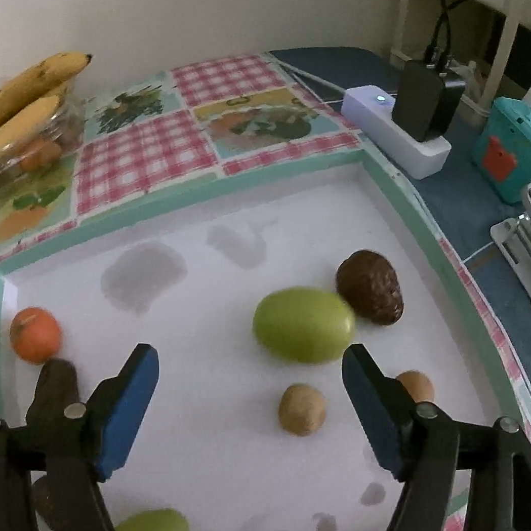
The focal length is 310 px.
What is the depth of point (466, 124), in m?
0.288
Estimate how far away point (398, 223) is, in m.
0.193
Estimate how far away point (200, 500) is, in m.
0.126
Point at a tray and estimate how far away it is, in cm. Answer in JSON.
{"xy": [270, 501], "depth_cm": 12.5}
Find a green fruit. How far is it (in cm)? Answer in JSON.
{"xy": [307, 325], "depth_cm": 14.0}
